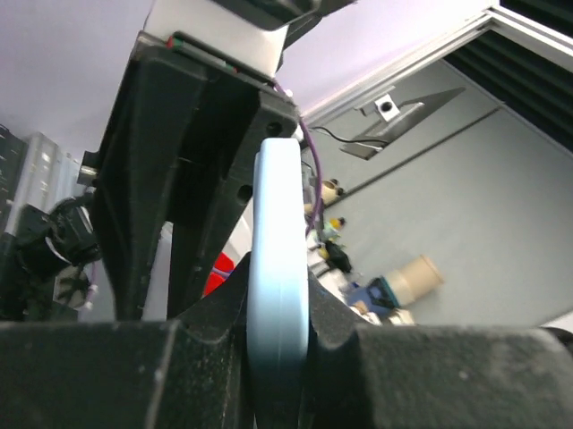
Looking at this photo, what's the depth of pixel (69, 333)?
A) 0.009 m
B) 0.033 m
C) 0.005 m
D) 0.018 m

B) 0.033 m

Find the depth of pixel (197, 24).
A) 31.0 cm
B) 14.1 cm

B) 14.1 cm

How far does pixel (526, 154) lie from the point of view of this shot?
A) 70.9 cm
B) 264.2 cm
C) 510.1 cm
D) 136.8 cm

B) 264.2 cm

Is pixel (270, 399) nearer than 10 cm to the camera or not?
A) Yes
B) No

A) Yes

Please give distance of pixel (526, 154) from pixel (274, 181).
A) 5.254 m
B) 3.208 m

B) 3.208 m

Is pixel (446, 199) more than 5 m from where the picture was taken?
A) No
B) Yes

A) No

